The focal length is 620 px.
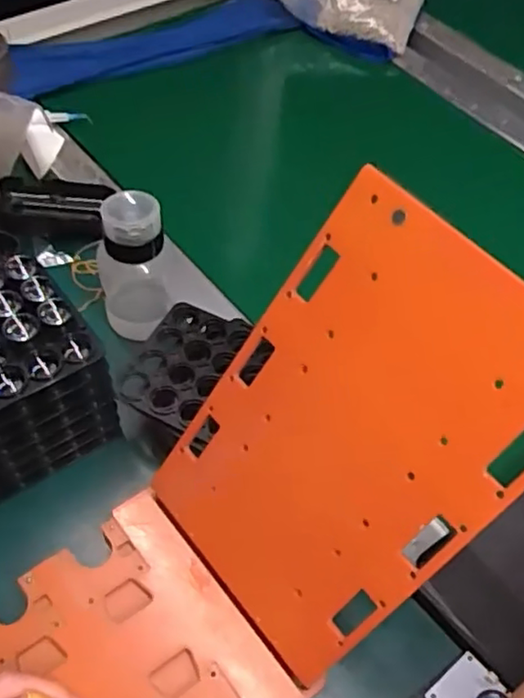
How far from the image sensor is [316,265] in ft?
1.11

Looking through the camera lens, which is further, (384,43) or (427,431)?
(384,43)

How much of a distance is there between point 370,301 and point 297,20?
0.66m

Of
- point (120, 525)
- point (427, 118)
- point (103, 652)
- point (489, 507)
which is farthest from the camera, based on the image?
point (427, 118)

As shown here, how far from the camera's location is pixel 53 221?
593 mm

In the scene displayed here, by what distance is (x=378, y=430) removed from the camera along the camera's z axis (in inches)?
12.49

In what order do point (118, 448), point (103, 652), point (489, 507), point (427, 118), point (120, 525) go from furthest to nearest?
point (427, 118)
point (118, 448)
point (120, 525)
point (103, 652)
point (489, 507)

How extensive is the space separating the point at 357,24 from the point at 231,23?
0.518 ft

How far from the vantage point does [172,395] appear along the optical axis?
1.457 feet

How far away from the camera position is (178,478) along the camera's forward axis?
388mm

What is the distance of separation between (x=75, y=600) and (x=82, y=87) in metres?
0.61

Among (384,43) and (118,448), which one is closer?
(118,448)

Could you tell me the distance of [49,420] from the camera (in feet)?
1.33

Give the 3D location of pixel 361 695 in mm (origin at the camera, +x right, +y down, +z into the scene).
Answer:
(65, 225, 379)

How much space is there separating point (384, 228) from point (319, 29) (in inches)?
25.25

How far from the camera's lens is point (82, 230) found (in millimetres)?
594

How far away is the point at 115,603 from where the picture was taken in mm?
368

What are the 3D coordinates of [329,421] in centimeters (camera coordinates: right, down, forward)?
(3.6, 4.0, 33.0)

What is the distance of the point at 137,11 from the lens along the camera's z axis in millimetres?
887

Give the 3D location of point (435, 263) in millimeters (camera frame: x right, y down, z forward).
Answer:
(79, -37, 299)

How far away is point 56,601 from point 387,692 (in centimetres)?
21.8

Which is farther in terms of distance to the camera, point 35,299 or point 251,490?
point 35,299

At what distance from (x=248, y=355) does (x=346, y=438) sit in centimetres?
7.7
